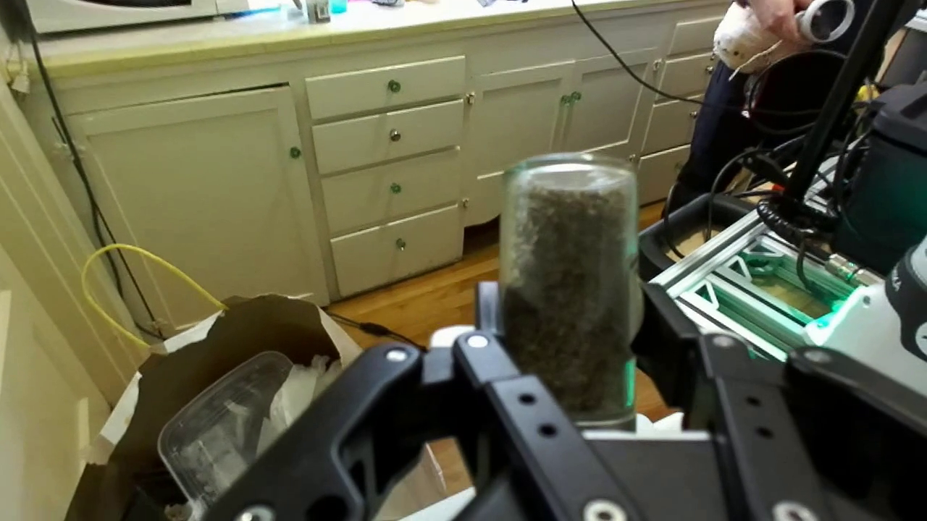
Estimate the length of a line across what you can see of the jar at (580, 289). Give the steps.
Physical size ≈ 4.1 cm
Endpoints: (499, 294), (639, 287)
Size in the image = √((639 - 499)² + (294 - 287)²) = 140 px
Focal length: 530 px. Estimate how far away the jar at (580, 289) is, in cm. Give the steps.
Distance from the camera = focal length · physical size / size in the image = 530 · 4.1 / 140 = 15.5 cm
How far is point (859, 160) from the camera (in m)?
0.726
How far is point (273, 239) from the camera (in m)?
1.559
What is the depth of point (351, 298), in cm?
184.5
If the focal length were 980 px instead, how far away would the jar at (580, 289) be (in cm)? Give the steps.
Distance from the camera = focal length · physical size / size in the image = 980 · 4.1 / 140 = 28.7 cm
